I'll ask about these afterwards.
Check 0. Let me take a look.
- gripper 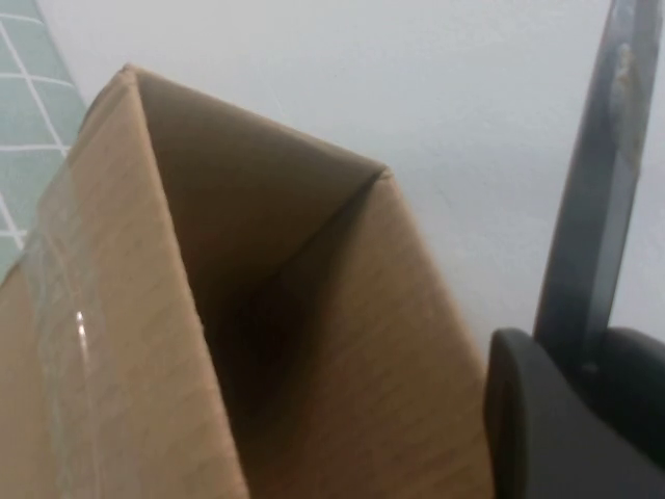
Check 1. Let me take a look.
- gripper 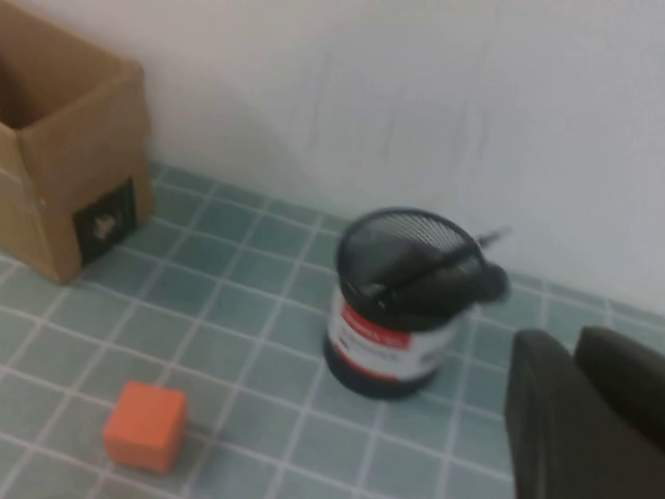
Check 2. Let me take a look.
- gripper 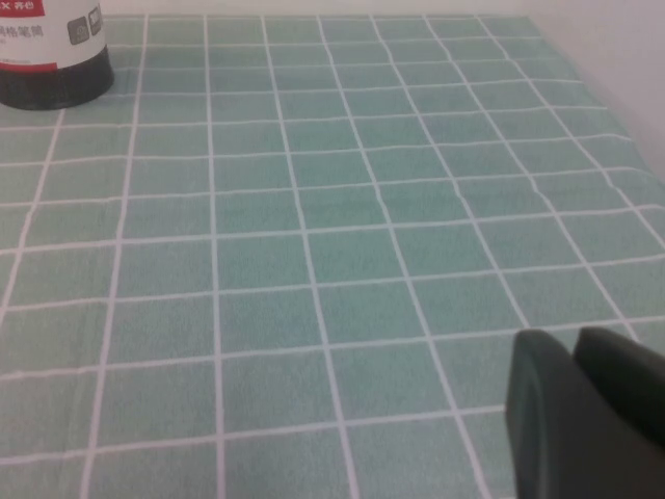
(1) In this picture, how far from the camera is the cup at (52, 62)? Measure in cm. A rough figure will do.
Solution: 37 centimeters
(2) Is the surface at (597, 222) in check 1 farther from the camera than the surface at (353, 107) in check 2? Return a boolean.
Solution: true
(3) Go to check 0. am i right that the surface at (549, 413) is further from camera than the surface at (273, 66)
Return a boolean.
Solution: false
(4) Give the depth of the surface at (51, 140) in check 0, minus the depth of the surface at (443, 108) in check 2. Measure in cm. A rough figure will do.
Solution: 7 centimeters
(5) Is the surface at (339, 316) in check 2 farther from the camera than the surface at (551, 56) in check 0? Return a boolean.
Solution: false
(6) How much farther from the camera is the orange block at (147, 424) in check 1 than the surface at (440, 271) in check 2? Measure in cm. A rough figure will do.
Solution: 6 centimeters
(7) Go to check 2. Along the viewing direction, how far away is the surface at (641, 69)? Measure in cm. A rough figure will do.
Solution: 49 centimeters
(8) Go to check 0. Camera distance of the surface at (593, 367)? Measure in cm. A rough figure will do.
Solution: 10 centimeters
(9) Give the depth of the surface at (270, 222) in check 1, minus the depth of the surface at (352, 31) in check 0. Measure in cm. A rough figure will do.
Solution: 9 centimeters
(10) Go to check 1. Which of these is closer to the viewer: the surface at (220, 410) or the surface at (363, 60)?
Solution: the surface at (220, 410)
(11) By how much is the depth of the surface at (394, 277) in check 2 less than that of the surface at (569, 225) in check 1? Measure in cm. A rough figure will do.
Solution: 19 centimeters
